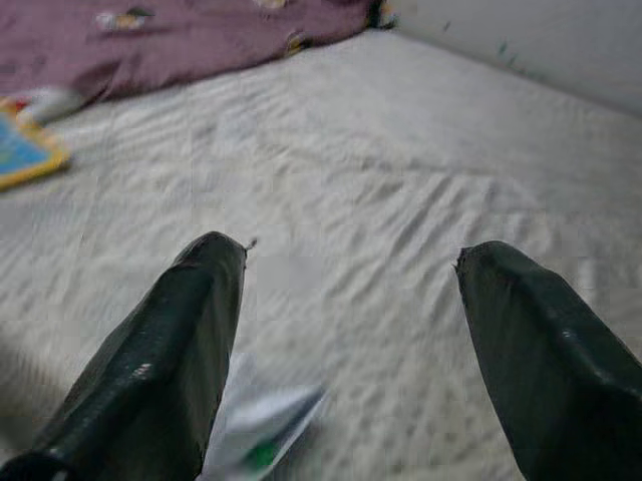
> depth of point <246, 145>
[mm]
Approximately 558 mm.
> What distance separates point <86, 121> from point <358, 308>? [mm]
Approximately 437 mm.
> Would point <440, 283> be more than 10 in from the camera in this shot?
Yes.
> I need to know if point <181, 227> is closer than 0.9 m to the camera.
Yes.
